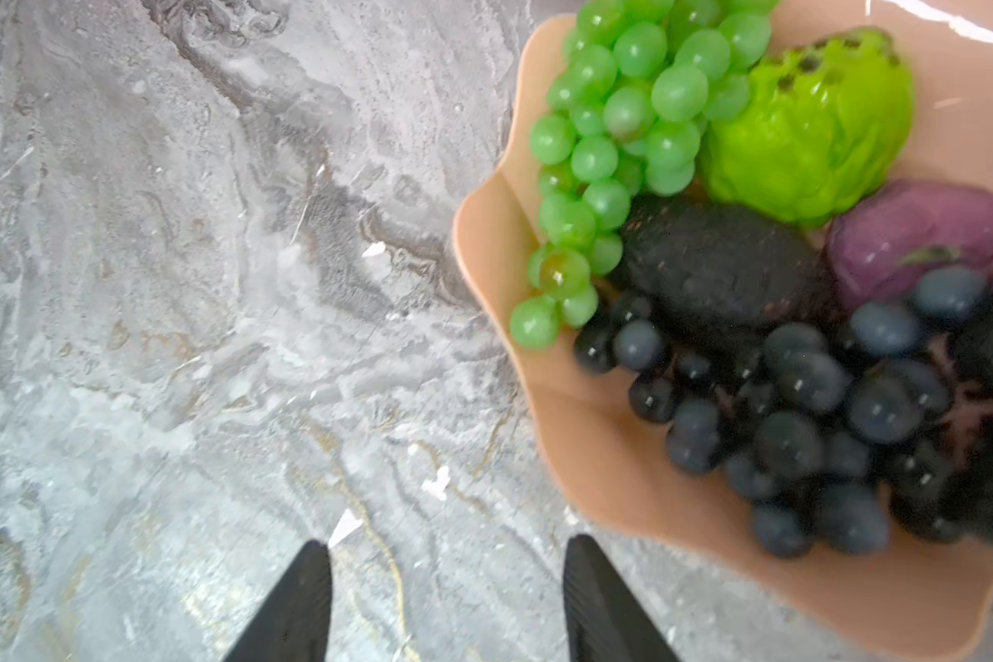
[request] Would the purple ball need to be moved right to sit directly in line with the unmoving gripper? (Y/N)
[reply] N
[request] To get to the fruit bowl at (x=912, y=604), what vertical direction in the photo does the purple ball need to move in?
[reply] down
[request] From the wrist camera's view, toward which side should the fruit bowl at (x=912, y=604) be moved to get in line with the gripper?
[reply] left
